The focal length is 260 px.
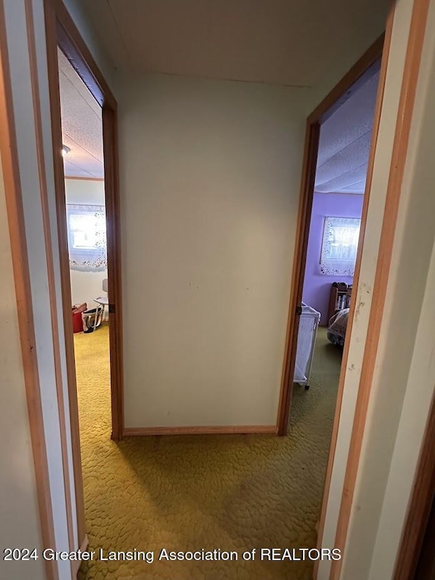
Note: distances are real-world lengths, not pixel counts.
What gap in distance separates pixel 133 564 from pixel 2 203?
1.56 metres

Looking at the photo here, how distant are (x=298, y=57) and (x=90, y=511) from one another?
8.57ft

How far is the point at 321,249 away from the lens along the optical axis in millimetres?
4500

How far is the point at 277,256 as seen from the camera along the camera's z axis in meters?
1.76

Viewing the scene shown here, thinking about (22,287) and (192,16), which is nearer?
(22,287)

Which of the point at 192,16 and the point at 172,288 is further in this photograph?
the point at 172,288

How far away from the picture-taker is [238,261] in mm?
1756

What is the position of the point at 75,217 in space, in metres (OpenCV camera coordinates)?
(-2.21, -1.13, 4.00)

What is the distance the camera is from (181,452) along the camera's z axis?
69.9 inches

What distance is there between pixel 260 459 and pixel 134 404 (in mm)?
958

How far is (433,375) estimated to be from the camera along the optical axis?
74 centimetres

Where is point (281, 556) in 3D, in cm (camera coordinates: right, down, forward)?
(30, 127, 122)

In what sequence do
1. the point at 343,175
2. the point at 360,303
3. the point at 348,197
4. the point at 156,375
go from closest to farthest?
the point at 360,303 < the point at 156,375 < the point at 343,175 < the point at 348,197

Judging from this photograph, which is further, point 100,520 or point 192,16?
point 100,520

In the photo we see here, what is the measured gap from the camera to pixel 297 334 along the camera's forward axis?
6.03 feet

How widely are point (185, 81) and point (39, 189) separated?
1223 millimetres

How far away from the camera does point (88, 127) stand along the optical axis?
215 cm

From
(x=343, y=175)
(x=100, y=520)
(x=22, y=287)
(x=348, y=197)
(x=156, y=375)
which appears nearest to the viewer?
(x=22, y=287)

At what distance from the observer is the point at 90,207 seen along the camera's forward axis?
13.1 ft

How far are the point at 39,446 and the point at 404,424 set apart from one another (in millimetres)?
1163

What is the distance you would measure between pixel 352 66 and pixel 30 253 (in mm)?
1567

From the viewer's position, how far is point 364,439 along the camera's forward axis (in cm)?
84

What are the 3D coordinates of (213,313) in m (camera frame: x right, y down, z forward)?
(-0.03, 0.16, 1.81)
